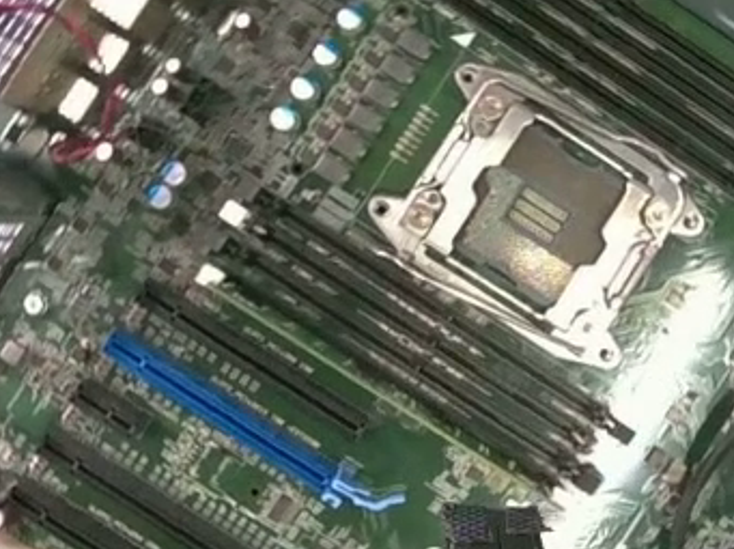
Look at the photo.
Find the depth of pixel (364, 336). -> The z-distance from the camera to pixel (364, 336) is 29.6 centimeters.
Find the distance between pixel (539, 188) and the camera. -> Measured from the camera, pixel (539, 188) is 29.2 centimeters away.
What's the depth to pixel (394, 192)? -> In camera coordinates, pixel (394, 192) has a depth of 29.8 centimeters.
